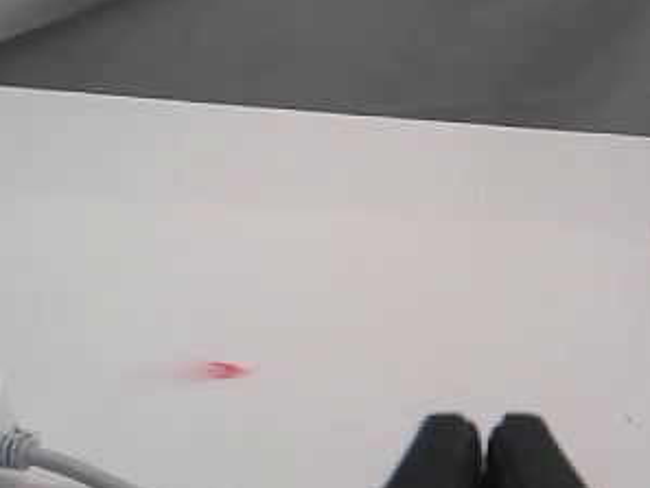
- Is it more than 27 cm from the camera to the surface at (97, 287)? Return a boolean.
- true
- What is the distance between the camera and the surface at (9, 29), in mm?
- 1026 mm
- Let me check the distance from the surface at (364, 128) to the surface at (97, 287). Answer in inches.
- 9.2 in
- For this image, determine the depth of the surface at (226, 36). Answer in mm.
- 1005 mm
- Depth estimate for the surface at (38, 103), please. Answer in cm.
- 74.6 cm
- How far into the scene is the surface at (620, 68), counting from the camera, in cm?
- 99.2 cm
